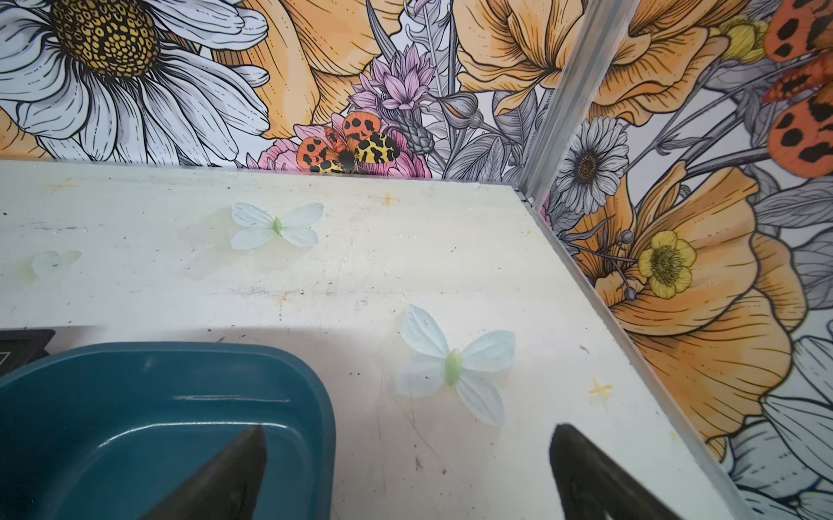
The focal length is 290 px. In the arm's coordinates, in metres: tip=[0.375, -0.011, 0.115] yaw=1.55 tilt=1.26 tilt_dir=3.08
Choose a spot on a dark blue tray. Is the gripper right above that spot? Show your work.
Dark blue tray: pixel (180, 355)
Where the gripper would land: (385, 509)
Offset right in the image: about -0.113 m
Offset up in the image: about 0.051 m
Image right, in the arm's axes = (cos(yaw), sin(yaw)) = (cos(1.55), sin(1.55)) = (0.021, 1.000)
Image up, in the arm's axes = (-sin(yaw), cos(yaw)) = (-1.000, 0.021)
Move = offset right * image right + offset up * image up = -0.113 * (0.021, 1.000) + 0.051 * (-1.000, 0.021) = (-0.053, -0.112) m
Goal = tip + move = (0.375, -0.011) + (-0.053, -0.112) = (0.322, -0.123) m
Distance to move = sqrt((-0.053)^2 + (-0.112)^2) = 0.124 m
Lined up (within 0.02 m)? 0.124 >= 0.02, so no
